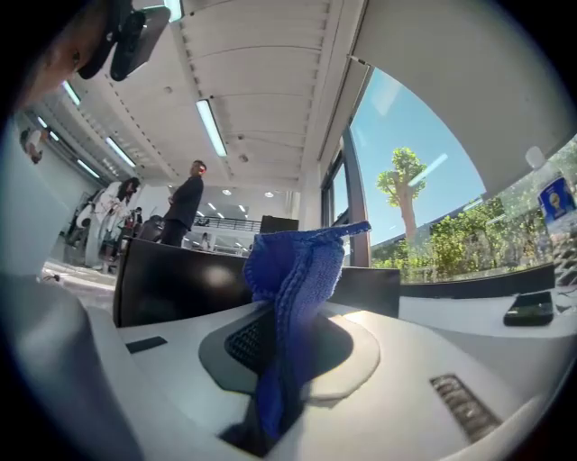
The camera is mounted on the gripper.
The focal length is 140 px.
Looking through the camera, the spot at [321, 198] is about 2.2 m away.
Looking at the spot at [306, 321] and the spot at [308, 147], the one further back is the spot at [308, 147].
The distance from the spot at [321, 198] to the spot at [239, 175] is 2.5 m.
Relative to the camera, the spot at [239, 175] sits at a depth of 3.5 m.
